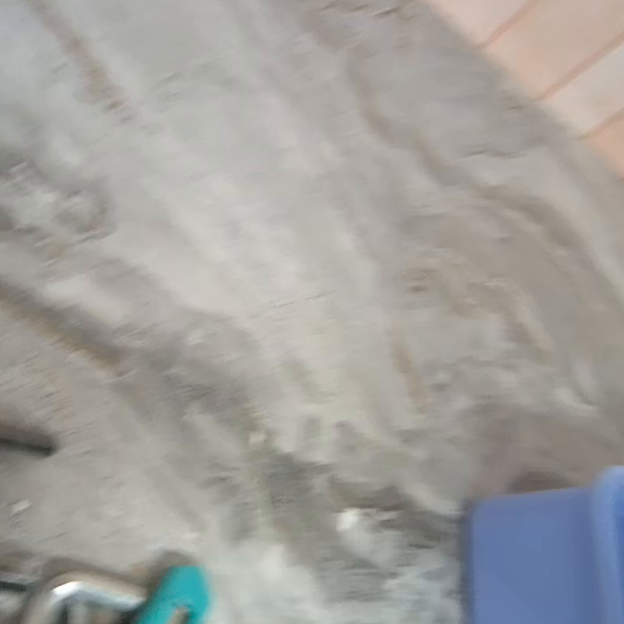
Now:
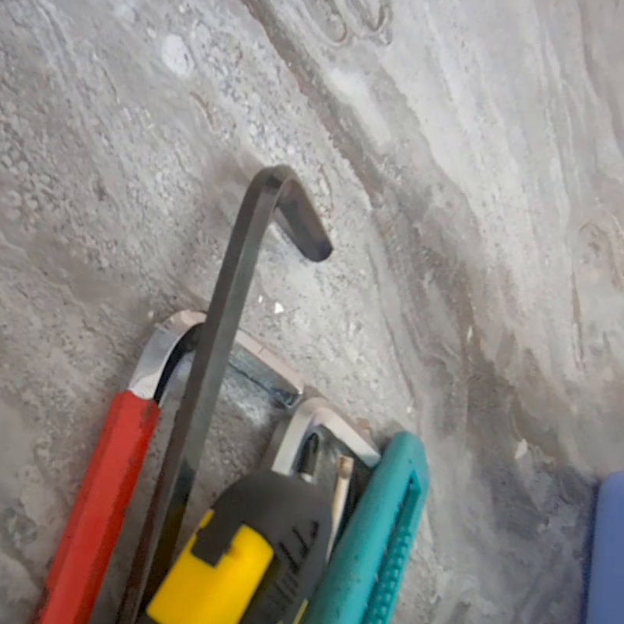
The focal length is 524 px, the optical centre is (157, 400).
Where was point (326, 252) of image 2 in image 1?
[53, 447]
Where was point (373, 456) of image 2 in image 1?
[133, 602]
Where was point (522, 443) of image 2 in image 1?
[347, 512]
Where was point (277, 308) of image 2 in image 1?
[21, 505]
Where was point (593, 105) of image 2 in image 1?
[389, 159]
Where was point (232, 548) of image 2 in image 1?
out of view
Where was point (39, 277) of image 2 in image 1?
out of view
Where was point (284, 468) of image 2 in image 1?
out of view
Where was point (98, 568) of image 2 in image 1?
out of view
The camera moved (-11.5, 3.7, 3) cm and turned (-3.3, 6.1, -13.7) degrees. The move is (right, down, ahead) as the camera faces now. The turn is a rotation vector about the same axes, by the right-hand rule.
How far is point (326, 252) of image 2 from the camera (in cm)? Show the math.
Same point in image 1: (53, 447)
Lens distortion: small, but non-square pixels can throw off triangulation
Estimated depth ≈ 16.3 cm
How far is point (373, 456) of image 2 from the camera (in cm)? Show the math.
Same point in image 1: (133, 602)
Lens distortion: small, but non-square pixels can throw off triangulation
Estimated depth ≈ 16.8 cm
